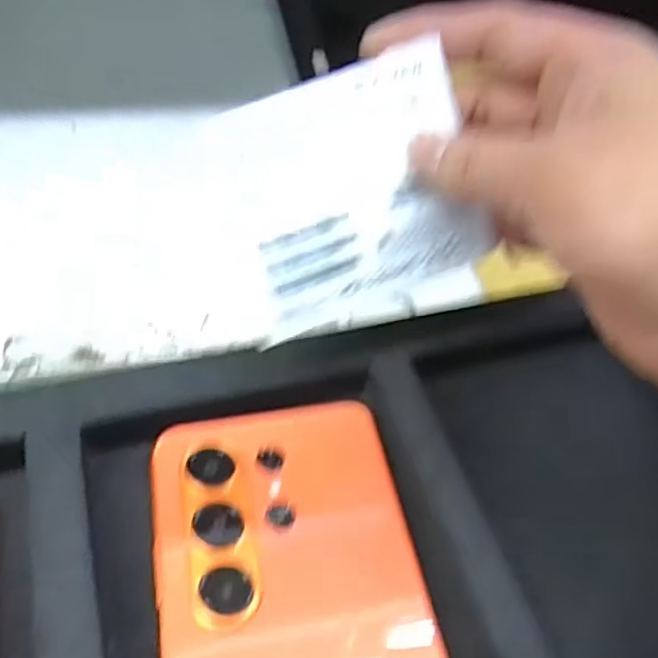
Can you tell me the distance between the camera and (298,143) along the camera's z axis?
7.74 inches

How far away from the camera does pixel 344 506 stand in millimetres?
211

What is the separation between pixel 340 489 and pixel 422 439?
32 millimetres

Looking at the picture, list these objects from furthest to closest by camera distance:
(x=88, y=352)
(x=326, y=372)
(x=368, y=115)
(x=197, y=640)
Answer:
(x=88, y=352) > (x=326, y=372) > (x=368, y=115) > (x=197, y=640)

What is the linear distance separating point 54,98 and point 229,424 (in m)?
0.506

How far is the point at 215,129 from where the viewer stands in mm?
189

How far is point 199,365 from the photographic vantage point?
0.222 m

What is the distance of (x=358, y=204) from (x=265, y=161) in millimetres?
32

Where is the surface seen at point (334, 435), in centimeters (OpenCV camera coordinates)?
(0.2, 3.7, 22.5)

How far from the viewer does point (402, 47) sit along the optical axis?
0.661ft

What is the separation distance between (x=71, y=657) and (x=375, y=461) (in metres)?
0.107

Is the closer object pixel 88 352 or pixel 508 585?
pixel 508 585

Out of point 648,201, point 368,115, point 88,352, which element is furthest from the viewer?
point 88,352

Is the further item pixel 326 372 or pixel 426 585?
pixel 326 372

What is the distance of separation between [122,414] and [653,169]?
17.0 centimetres

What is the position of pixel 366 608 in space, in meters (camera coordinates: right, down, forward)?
(0.011, 0.083, 0.192)

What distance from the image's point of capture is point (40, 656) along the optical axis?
0.164 meters

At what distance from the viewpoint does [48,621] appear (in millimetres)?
169

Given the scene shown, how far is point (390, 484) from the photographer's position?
217mm

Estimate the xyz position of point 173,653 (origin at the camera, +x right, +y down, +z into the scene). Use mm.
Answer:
(-43, 90, 179)

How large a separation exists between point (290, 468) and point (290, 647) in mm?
55

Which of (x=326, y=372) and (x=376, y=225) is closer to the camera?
(x=376, y=225)

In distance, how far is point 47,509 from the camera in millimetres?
187
